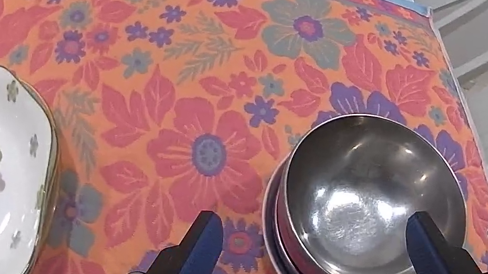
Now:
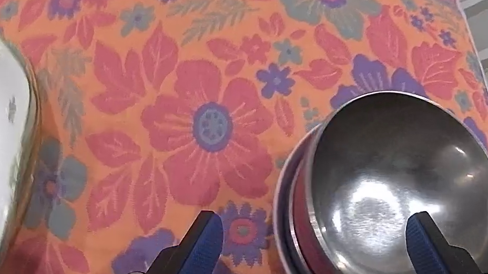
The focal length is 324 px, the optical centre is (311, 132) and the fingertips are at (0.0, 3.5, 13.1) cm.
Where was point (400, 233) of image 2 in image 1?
[376, 235]
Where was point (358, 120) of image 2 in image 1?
[325, 142]
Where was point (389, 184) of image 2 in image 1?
[360, 193]
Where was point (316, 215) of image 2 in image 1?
[296, 222]
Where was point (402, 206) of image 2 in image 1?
[372, 212]
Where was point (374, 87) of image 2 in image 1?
[350, 110]
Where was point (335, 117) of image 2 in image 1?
[304, 141]
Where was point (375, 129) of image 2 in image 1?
[341, 148]
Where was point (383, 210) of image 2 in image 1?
[357, 216]
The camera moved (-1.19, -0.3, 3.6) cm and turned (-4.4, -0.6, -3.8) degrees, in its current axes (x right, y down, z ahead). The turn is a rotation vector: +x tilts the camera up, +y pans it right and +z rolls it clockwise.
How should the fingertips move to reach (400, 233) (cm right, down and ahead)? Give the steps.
In image 1: (376, 235)
Lens distortion: too large to triangulate
Depth ≈ 16.4 cm
Right of the camera ≈ 4.8 cm
Down from the camera ≈ 5.5 cm
From the fingertips = (right, down, depth) − fingertips = (4.8, 5.5, 16.4) − (0.0, 3.5, 13.1) = (4.8, 2.0, 3.3) cm
If I closed now, would that point be between the fingertips? no
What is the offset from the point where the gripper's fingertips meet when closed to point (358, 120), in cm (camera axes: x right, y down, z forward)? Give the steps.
In image 1: (325, 142)
Lens distortion: small
With the camera's turn undone = (325, 142) rotated by (4.4, 0.6, 3.8) degrees = (329, 118)
Shift in x = 329 − 358 = -29 px
Pixels from centre = 329 − 311 = 18 px
Depth = (focal length × move right − pixels from centre × move ahead) / shift = (324 × (-1.19) − 18 × 3.6) / (-29) = (-385.56 − 64.8) / (-29) = -450.36 / (-29) = 15.5 cm
Right of the camera = (x − centre x) × depth / focal length = (358 − 311) × 15.5 / 324 = 2.2 cm
Down from the camera = (y − centre y) × depth / focal length = (120 − 132) × 15.5 / 324 = -0.6 cm
From the fingertips = (right, down, depth) − fingertips = (2.2, -0.6, 15.5) − (0.0, 3.5, 13.1) = (2.2, -4.1, 2.4) cm
If I closed now, would that point be between the fingertips? no
